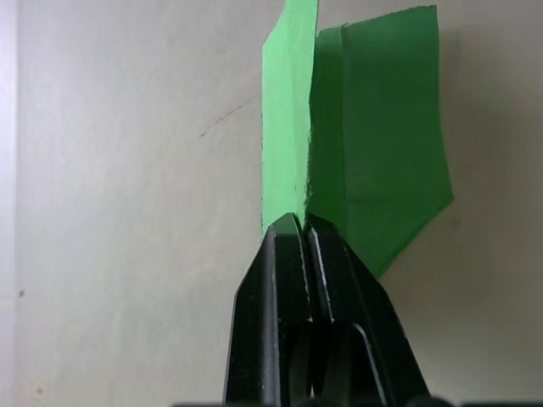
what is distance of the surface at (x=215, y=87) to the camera 175mm.
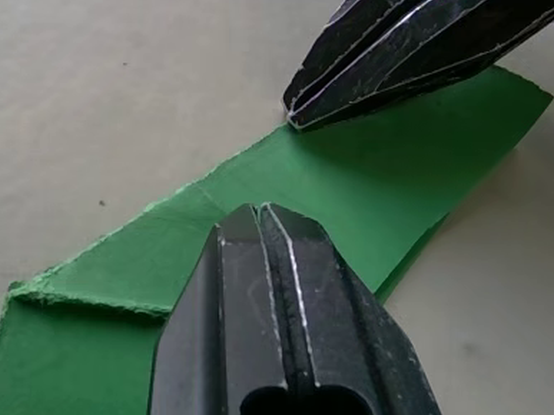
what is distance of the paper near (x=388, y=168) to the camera 122mm.
